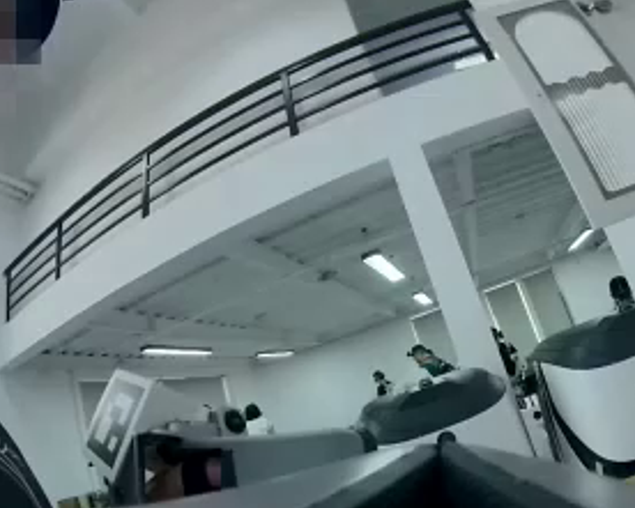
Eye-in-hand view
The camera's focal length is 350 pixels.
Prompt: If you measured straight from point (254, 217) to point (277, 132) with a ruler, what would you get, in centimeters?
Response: I'd say 80.3 centimeters.

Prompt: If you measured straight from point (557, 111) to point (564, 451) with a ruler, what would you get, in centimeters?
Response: I'd say 106.7 centimeters.

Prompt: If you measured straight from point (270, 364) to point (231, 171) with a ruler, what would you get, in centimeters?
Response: I'd say 434.2 centimeters.

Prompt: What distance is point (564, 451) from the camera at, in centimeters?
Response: 84.3 centimeters, roughly.

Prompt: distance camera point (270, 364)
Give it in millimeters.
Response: It's roughly 6163 millimeters from the lens.

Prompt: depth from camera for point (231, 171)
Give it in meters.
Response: Close to 2.626 meters.

